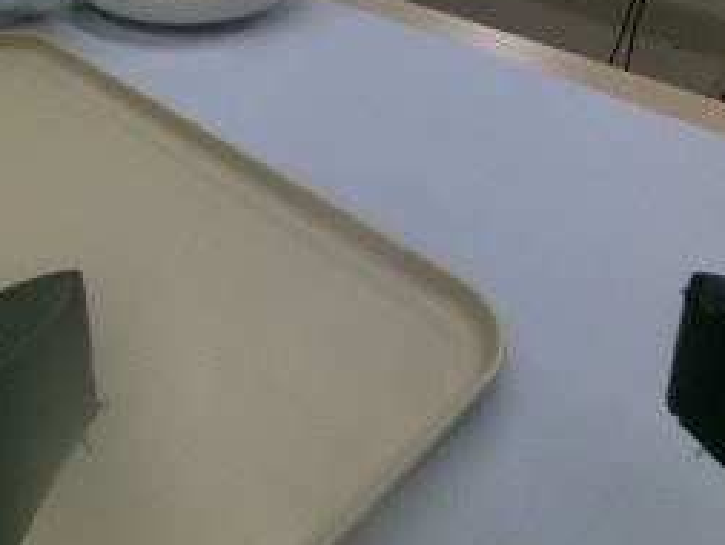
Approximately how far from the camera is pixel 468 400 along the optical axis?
19.8 centimetres

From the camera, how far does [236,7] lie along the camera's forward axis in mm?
414

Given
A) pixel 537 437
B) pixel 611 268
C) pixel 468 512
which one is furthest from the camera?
pixel 611 268

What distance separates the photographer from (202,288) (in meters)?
0.236

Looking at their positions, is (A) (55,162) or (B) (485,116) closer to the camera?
(A) (55,162)

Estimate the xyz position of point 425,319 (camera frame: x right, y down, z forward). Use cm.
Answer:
(2.3, 1.7, 23.3)

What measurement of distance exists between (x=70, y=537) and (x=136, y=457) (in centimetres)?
2.7

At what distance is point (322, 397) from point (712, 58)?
1.425 m

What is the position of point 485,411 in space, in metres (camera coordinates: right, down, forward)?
(0.040, 0.045, 0.208)

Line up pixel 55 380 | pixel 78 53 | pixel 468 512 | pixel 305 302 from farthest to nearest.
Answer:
pixel 78 53
pixel 305 302
pixel 468 512
pixel 55 380

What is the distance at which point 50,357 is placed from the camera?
2.96 inches

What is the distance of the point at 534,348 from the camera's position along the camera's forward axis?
0.756ft

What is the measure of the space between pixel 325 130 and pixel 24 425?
28.3 centimetres

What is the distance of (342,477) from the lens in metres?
0.184

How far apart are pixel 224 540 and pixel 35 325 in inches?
4.56

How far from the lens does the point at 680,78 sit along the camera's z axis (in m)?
1.370

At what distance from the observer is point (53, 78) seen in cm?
35.1

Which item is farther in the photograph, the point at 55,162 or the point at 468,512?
the point at 55,162

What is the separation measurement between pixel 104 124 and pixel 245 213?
109mm

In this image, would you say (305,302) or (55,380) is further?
(305,302)

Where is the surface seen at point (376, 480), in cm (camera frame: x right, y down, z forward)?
(0.4, 6.0, 18.3)

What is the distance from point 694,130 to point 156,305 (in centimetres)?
31.4

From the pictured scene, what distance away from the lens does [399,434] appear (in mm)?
196
